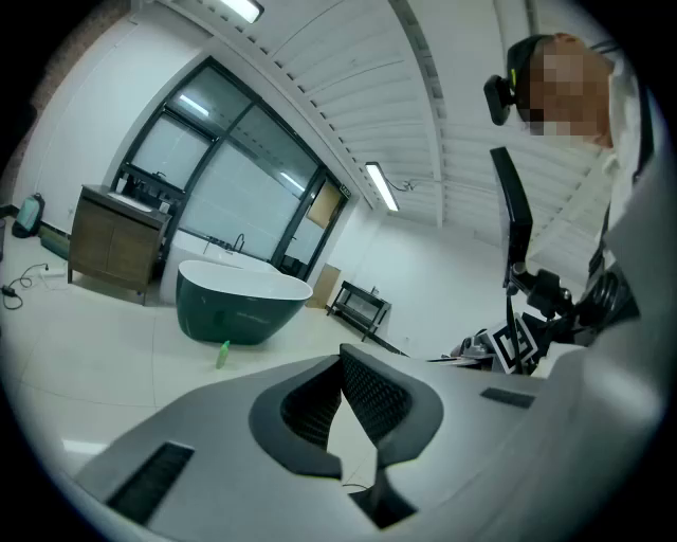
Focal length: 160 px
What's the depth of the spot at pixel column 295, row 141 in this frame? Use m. 2.05 m.
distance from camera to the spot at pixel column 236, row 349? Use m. 1.10 m.
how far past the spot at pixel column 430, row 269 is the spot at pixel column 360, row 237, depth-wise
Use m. 0.79 m.
